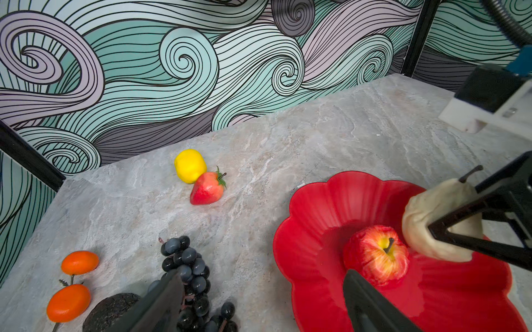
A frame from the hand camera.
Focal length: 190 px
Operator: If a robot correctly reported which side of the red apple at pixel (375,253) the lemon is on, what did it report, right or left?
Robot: left
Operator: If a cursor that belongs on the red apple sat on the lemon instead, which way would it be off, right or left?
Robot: left
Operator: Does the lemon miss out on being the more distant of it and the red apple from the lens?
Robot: no
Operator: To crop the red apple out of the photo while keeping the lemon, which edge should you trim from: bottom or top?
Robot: bottom
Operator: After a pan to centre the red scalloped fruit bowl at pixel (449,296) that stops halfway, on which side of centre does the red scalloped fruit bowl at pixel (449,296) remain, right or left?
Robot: right
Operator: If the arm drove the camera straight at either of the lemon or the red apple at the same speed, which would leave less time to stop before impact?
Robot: the red apple
